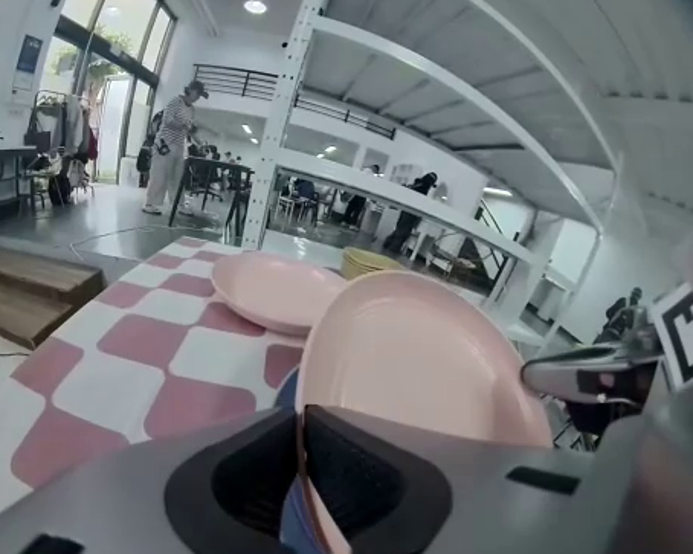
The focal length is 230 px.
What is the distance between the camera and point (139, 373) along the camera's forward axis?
5.58 inches

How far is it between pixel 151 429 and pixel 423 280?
0.26m

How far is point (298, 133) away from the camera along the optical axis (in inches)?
205.77

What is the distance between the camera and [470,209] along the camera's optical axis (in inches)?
150.94

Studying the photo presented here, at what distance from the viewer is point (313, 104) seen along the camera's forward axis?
5138 millimetres

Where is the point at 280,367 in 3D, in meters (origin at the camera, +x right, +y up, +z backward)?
(-0.069, -0.096, -0.225)

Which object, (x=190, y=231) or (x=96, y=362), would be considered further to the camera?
(x=190, y=231)

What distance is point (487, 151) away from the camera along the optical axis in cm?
108.4

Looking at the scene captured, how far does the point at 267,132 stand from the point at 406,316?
612mm

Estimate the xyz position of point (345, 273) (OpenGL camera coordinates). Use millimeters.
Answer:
(-1, 8, -558)

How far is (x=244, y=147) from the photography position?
4.81 metres

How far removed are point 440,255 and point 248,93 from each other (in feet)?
19.10

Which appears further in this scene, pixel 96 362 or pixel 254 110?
pixel 254 110

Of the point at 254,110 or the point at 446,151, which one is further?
the point at 254,110

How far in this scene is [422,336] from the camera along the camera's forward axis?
202mm

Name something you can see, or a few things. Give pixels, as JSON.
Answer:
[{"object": "blue plate", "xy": [286, 397]}]

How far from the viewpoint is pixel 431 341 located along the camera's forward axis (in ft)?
0.67

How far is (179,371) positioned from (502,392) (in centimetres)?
30.2
